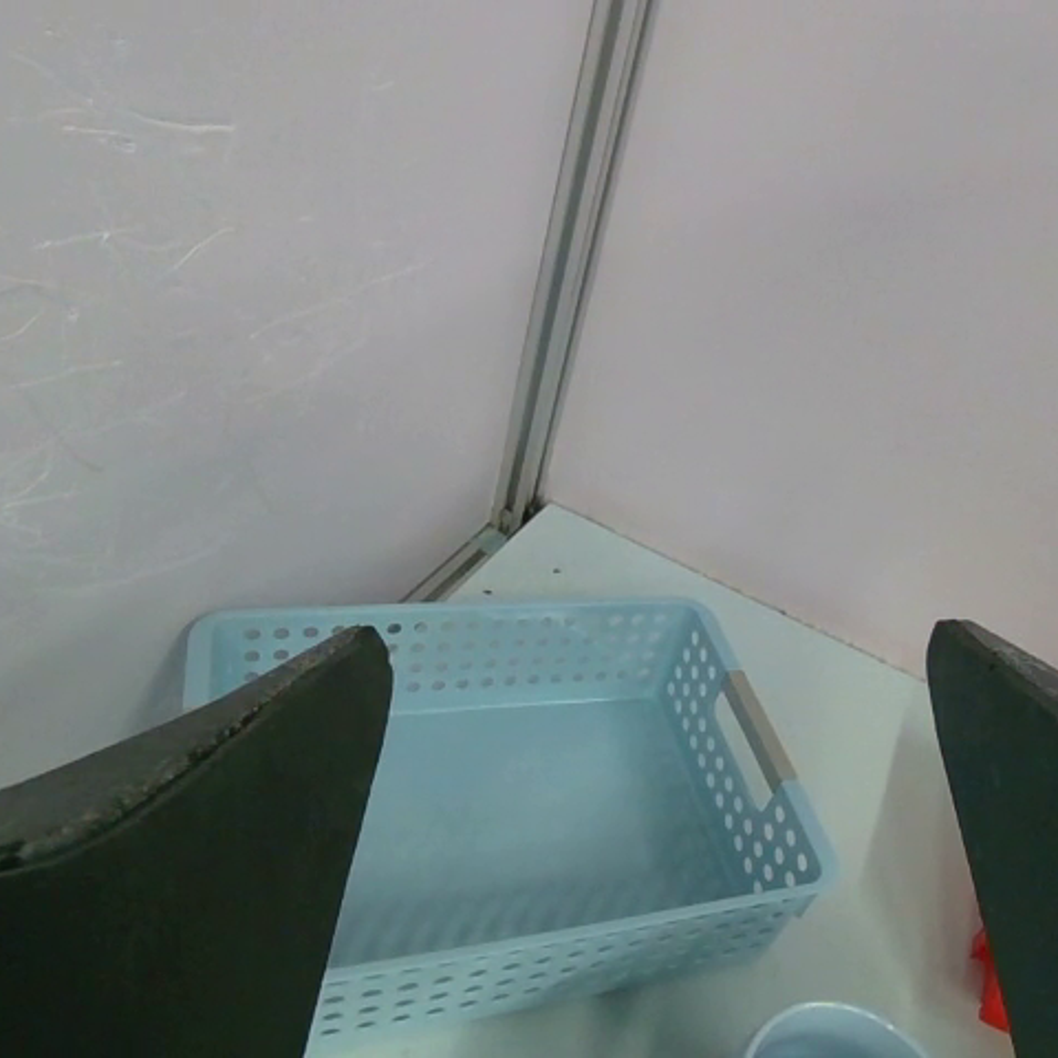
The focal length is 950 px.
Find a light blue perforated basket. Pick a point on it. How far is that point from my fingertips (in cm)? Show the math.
Where the fingertips would meet: pixel (655, 652), depth ≈ 14.9 cm
Light blue perforated basket: pixel (598, 854), depth ≈ 54.2 cm
Ahead = object depth − fingertip depth = 54.2 − 14.9 = 39.3 cm
Right of the fingertips ≈ -3.7 cm
Down from the fingertips ≈ 16.6 cm
Total distance = √(ahead² + right² + down²) = √(39.3² + (-3.7)² + 16.6²) = 42.8 cm
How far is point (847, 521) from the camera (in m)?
0.715
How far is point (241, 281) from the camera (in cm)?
41.8
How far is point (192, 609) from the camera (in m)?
0.488
